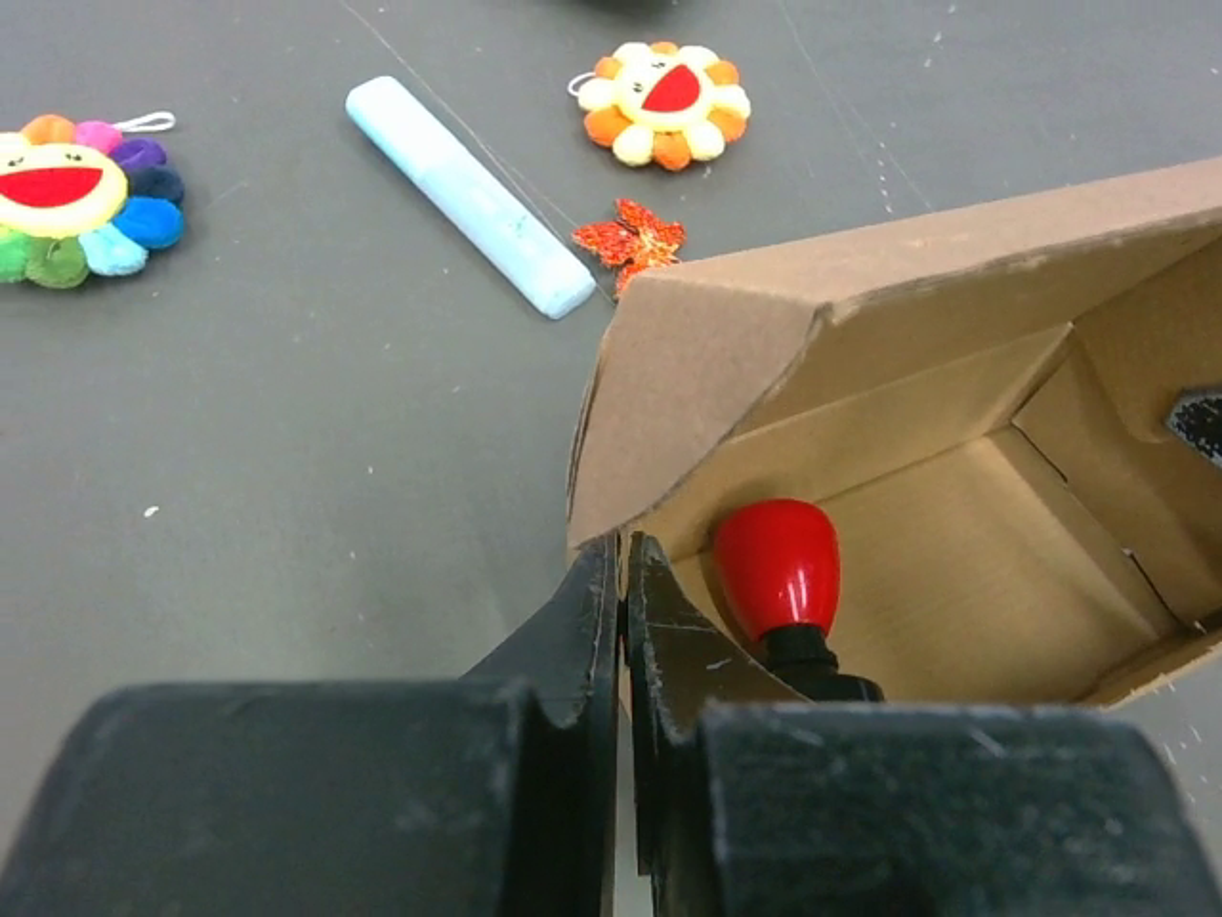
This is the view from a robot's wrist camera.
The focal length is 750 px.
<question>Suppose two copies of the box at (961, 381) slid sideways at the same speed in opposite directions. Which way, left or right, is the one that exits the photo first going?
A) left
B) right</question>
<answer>B</answer>
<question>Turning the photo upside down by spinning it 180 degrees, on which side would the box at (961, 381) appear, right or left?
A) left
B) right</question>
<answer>A</answer>
